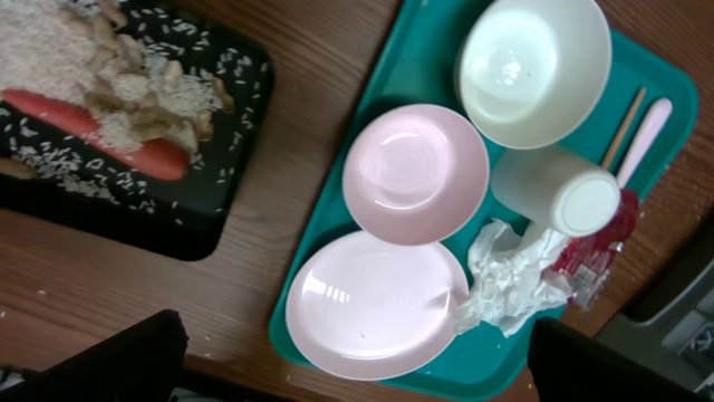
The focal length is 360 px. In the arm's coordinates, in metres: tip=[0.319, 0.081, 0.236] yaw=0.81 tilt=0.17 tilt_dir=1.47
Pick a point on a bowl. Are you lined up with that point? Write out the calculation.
Bowl: at (415, 174)
Spot straight below the gripper: (320, 145)
Error right in the picture ~ 0.086 m
Error up in the picture ~ -0.028 m
Picture right, in the arm's axes = (cos(yaw), sin(yaw)) = (cos(0.81), sin(0.81)) = (0.689, 0.724)
Picture up, in the arm's axes = (-sin(yaw), cos(yaw)) = (-0.724, 0.689)
Move = error right * picture right + error up * picture up = 0.086 * (0.689, 0.724) + (-0.028) * (-0.724, 0.689) = (0.080, 0.043) m
Target = tip + move = (0.319, 0.081) + (0.080, 0.043) = (0.399, 0.124) m
Length of the move = sqrt(0.080**2 + 0.043**2) = 0.091 m
Lined up (within 0.02 m)? 0.091 >= 0.02, so no
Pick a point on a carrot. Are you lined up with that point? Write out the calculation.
Carrot: at (160, 160)
Spot straight below the gripper: (320, 145)
Error right in the picture ~ -0.127 m
Error up in the picture ~ -0.004 m
Picture right, in the arm's axes = (cos(yaw), sin(yaw)) = (cos(0.81), sin(0.81)) = (0.689, 0.724)
Picture up, in the arm's axes = (-sin(yaw), cos(yaw)) = (-0.724, 0.689)
Move = error right * picture right + error up * picture up = -0.127 * (0.689, 0.724) + (-0.004) * (-0.724, 0.689) = (-0.085, -0.095) m
Target = tip + move = (0.319, 0.081) + (-0.085, -0.095) = (0.234, -0.014) m
Length of the move = sqrt((-0.085)**2 + (-0.095)**2) = 0.127 m
Lined up (within 0.02 m)? 0.127 >= 0.02, so no
